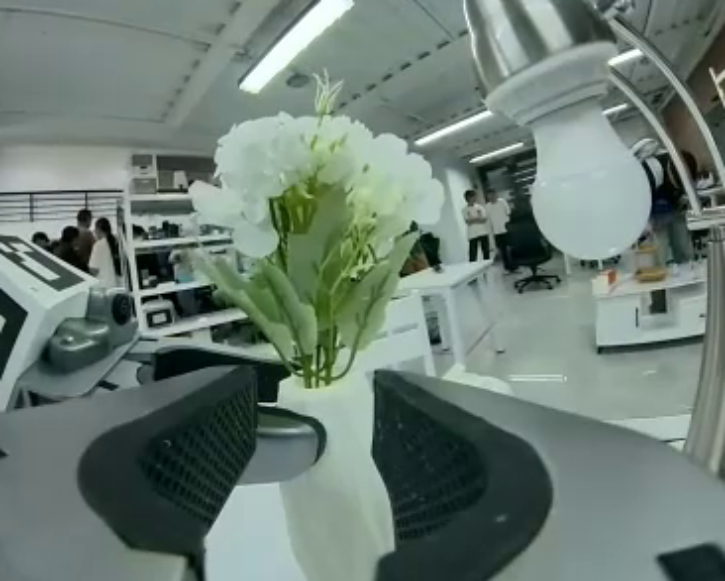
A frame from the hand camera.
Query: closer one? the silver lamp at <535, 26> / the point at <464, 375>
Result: The silver lamp at <535, 26> is closer to the camera.
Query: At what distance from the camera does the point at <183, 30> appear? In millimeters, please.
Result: Depth: 1361 mm.
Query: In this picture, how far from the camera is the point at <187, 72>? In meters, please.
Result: Depth: 1.83 m.
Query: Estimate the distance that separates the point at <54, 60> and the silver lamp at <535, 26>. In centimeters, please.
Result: Just about 291 cm.
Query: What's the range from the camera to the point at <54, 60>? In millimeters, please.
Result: Somewhere near 1046 mm.
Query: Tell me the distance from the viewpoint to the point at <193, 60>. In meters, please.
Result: 1.72 m from the camera.
